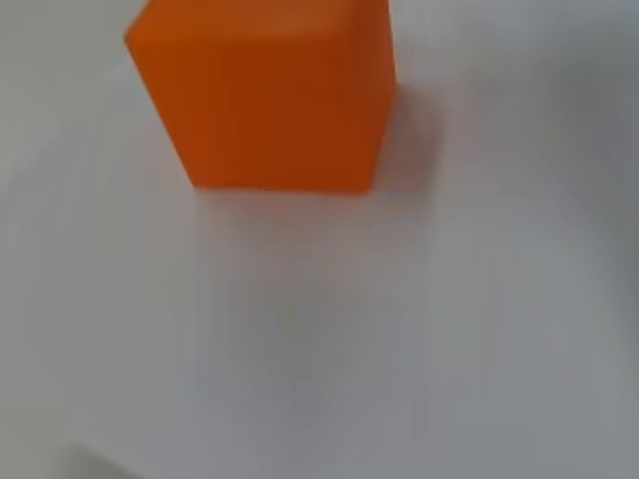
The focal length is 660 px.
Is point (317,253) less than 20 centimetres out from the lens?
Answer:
yes
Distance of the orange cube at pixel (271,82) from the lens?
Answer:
15.1 centimetres
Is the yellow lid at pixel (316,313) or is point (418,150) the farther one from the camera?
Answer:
yellow lid not visible
